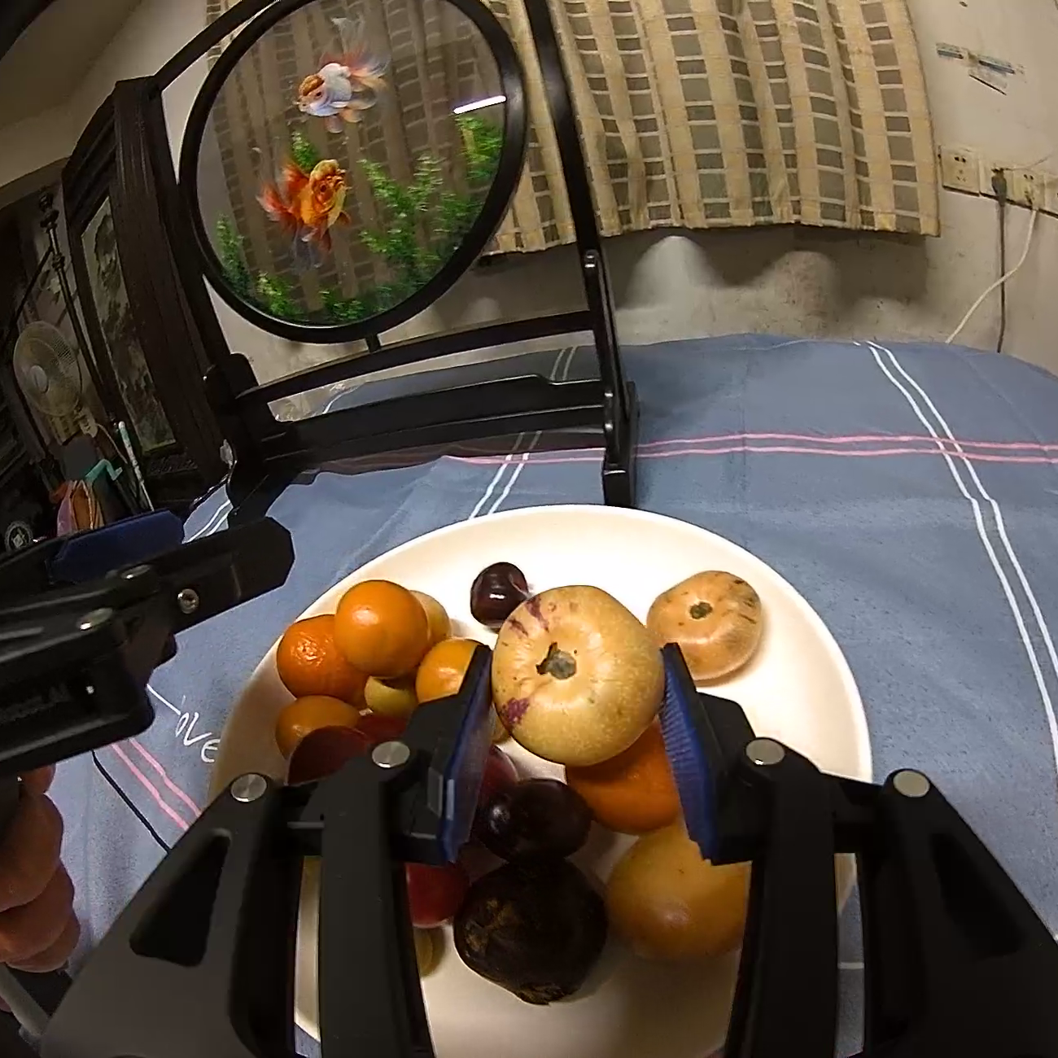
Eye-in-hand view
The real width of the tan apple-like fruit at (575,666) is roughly 4.0 cm.
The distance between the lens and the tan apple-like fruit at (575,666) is 10.4 cm.
